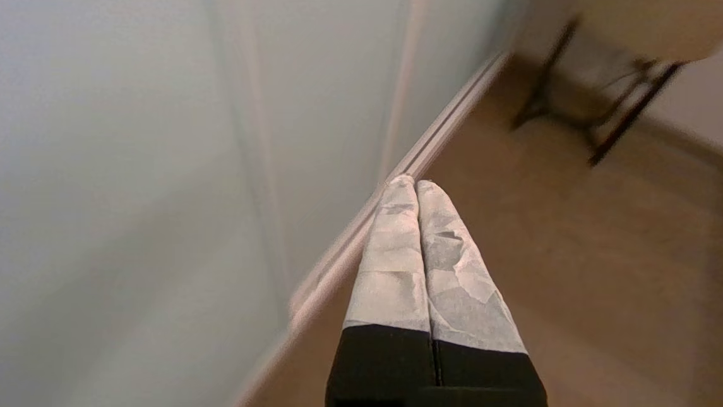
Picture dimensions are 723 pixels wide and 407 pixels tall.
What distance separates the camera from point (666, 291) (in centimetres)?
117.1

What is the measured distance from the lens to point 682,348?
3.490 ft

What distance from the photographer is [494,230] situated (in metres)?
1.257

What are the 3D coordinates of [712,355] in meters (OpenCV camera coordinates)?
(0.957, 0.414, 1.052)

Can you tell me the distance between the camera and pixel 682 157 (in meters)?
1.521

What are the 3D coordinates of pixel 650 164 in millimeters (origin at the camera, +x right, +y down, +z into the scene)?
(1092, -147, 1487)

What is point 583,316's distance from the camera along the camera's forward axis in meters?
1.094

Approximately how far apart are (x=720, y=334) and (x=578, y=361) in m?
0.458

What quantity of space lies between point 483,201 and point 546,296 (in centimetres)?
34.9

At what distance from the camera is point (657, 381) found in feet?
3.286

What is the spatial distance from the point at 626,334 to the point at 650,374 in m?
0.109

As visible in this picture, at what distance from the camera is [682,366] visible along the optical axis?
103.2 cm

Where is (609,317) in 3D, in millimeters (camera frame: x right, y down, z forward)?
(693, 318, 1096)

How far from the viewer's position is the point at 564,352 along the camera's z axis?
41.00 inches

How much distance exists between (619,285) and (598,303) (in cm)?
10.4

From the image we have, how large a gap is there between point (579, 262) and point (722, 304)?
1.431 ft

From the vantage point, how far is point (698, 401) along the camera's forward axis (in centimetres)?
100.4

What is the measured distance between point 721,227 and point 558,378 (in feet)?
2.889
